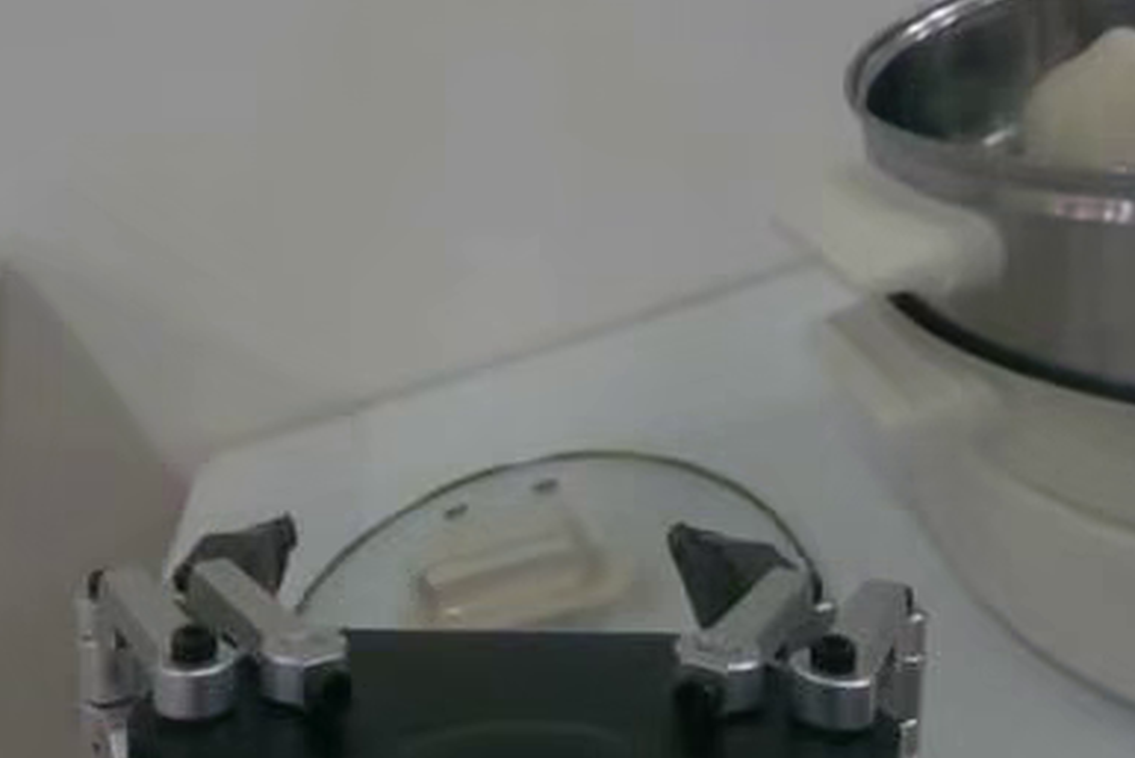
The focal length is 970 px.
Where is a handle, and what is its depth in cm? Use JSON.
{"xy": [894, 240], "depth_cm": 30.9}
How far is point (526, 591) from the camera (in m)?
0.454
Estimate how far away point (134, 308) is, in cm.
70.2
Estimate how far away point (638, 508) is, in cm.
53.4
